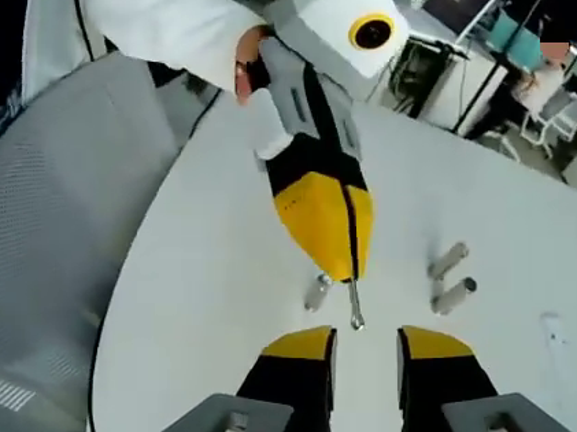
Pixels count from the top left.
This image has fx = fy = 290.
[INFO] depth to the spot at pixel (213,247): 312 millimetres
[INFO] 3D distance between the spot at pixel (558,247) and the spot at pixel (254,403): 648 millimetres
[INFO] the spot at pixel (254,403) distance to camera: 65 millimetres
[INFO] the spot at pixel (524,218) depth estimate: 434 millimetres
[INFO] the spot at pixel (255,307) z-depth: 279 millimetres
